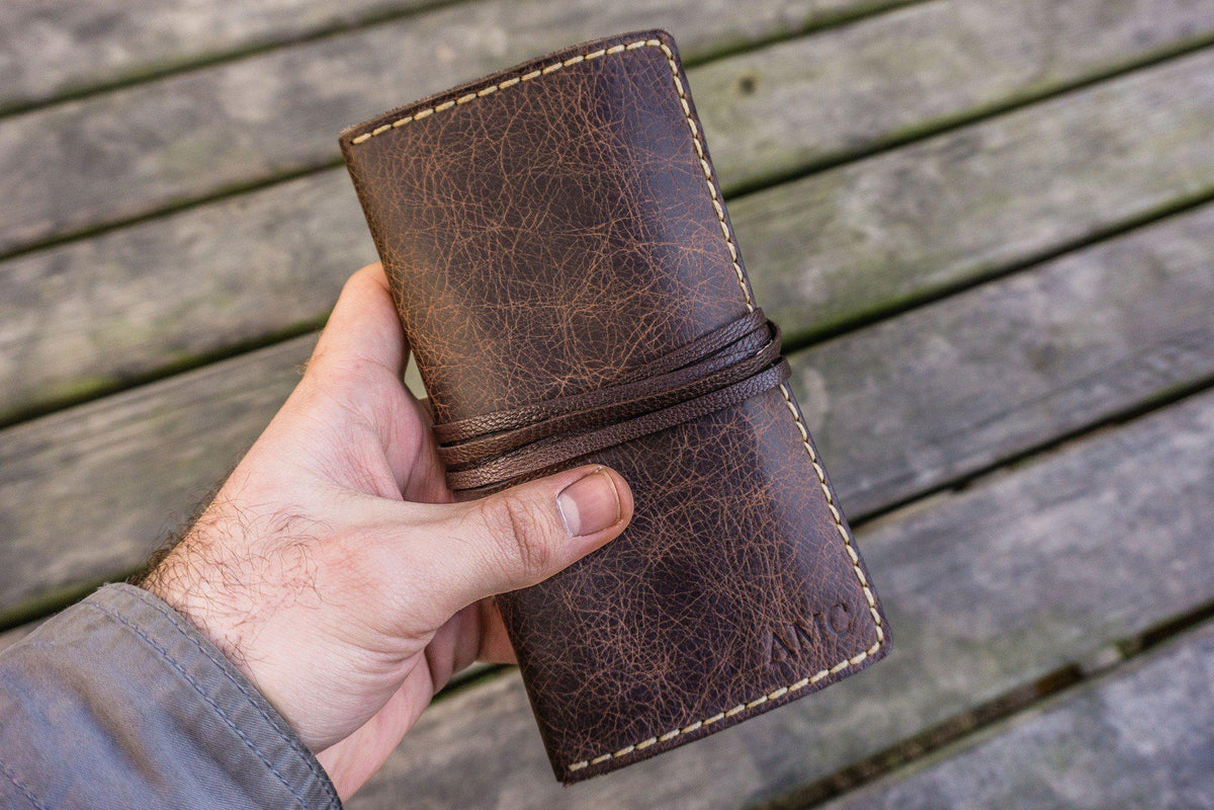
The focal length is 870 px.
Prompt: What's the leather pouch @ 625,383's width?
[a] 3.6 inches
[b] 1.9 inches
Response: a

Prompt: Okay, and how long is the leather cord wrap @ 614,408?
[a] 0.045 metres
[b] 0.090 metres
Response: b

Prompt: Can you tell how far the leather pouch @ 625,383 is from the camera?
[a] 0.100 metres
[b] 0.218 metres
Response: b

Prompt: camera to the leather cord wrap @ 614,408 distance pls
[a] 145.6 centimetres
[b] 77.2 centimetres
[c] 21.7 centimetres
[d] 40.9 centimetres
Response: c

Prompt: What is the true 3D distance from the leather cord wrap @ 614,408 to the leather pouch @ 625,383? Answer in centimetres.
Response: 0.7 centimetres

